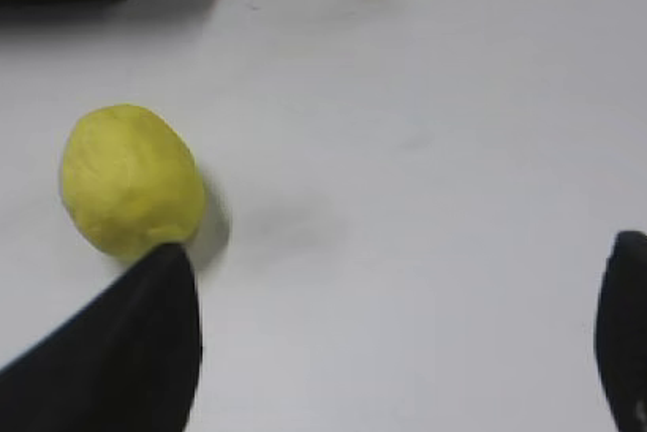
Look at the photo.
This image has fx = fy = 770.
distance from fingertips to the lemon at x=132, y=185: 0.241 meters
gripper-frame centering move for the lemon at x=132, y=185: 0.111 meters left, 0.082 meters down
